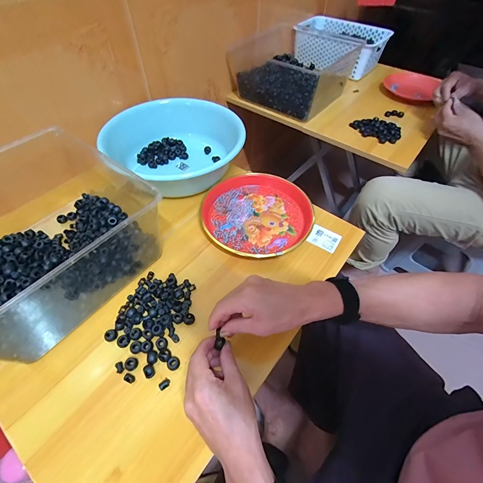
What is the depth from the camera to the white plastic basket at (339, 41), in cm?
100.2
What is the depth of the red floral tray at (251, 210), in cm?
55.3
